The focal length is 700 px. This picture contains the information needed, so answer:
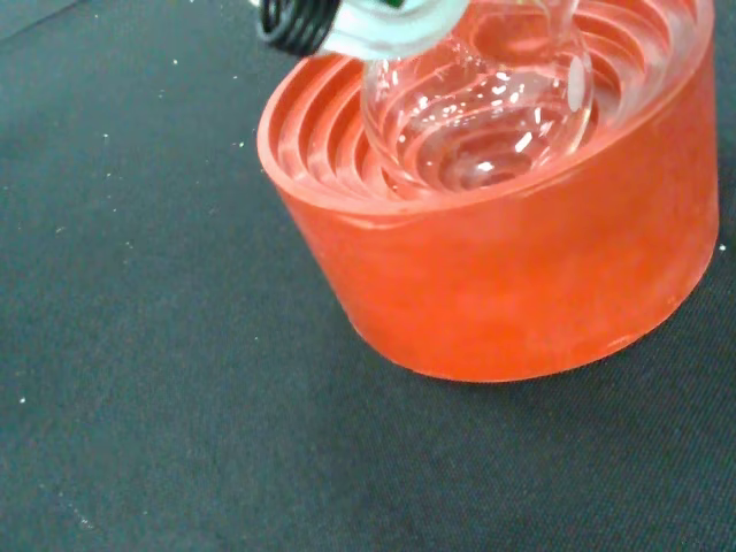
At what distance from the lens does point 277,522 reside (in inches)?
5.75

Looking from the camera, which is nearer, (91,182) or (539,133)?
(539,133)

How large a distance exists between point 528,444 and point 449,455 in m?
0.016

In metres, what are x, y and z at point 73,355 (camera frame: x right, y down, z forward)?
(-0.087, 0.023, 0.206)

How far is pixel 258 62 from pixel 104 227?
98mm

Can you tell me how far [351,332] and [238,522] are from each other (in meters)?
0.051

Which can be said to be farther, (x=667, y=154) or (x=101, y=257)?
(x=101, y=257)

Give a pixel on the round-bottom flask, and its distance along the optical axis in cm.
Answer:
(477, 102), 15.1 cm

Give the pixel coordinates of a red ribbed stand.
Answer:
(506, 276)

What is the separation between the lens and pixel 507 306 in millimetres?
132

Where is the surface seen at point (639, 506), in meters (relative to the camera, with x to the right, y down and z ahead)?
(0.047, 0.040, 0.124)

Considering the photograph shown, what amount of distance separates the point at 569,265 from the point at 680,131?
0.029 m

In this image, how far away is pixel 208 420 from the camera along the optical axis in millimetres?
171

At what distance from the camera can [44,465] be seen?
18.0 cm

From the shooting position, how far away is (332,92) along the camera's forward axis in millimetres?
173

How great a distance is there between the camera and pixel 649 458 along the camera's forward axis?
129 mm

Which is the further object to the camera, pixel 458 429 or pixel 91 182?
pixel 91 182

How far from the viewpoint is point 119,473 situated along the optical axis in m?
0.170

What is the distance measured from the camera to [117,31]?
0.375 meters
